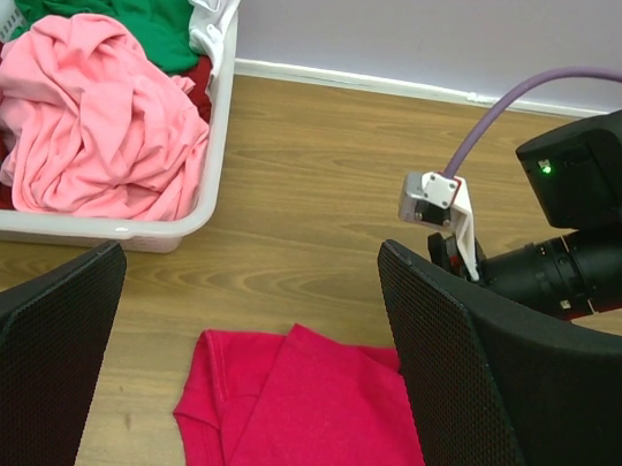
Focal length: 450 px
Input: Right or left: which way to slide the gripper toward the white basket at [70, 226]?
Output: left
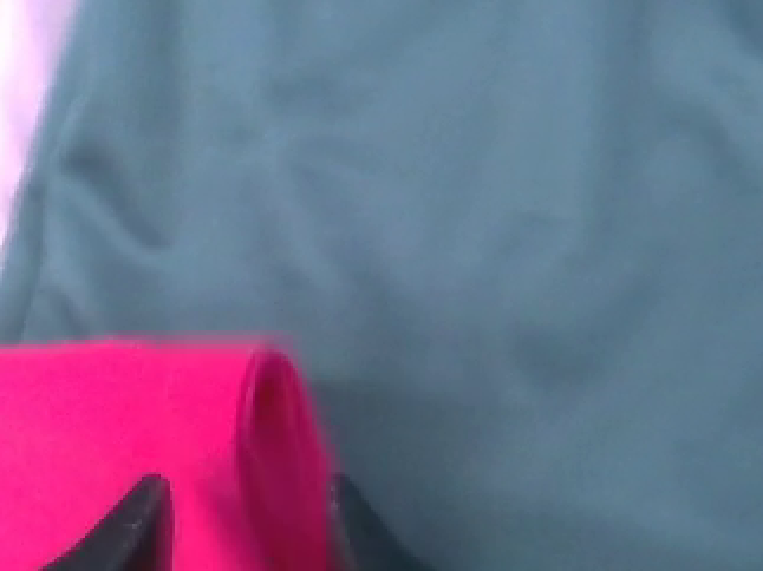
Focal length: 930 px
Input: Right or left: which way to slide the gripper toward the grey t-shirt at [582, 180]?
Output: right
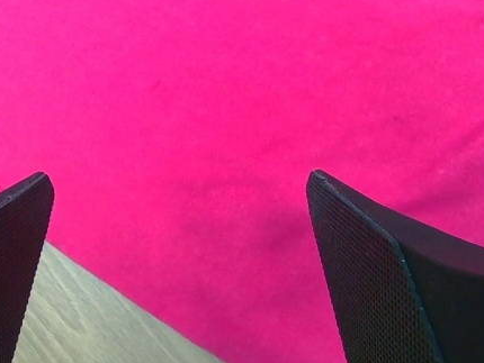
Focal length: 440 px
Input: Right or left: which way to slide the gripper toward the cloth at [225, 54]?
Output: right
